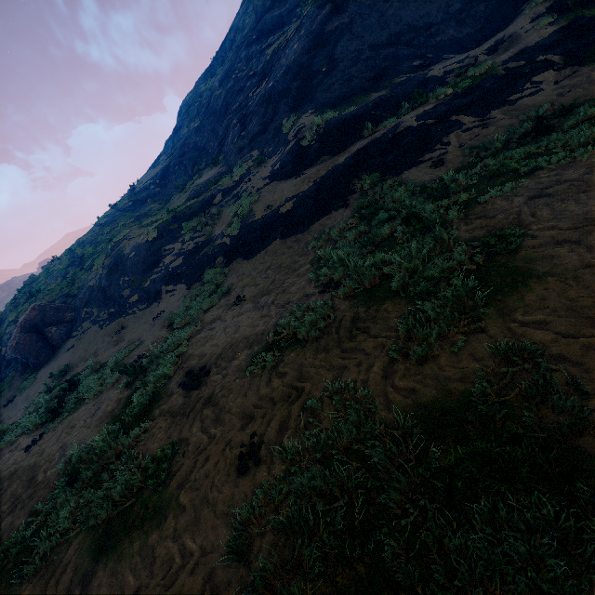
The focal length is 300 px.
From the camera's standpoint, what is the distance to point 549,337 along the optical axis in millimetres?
2666

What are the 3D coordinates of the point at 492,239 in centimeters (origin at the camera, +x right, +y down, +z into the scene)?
(280, -83, 427)

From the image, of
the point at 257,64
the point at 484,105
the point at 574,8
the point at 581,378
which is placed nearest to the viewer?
the point at 581,378

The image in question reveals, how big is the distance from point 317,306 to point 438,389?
9.46 feet

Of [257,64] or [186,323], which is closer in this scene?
[186,323]

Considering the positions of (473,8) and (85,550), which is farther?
(473,8)

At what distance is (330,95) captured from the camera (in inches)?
580

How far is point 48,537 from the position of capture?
402 centimetres

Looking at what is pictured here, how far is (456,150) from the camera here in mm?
8750

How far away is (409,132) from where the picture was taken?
392 inches

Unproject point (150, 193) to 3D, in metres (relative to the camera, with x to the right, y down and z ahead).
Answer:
(-13.47, -9.47, 27.19)

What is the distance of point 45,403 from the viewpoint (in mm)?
10766

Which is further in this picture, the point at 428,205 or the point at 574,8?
the point at 574,8

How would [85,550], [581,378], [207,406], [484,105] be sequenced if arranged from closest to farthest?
[581,378] → [85,550] → [207,406] → [484,105]

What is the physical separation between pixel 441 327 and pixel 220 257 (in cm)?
1087

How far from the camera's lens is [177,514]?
129 inches

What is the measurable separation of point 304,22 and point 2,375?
93.8 feet

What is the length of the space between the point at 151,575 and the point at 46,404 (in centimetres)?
1115

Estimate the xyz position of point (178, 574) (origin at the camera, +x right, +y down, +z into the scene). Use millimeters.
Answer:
(-1076, 2491, 2680)

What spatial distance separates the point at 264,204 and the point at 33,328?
15.1 m

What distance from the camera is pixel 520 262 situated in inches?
148

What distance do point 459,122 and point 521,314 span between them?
889cm

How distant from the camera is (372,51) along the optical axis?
1477 cm
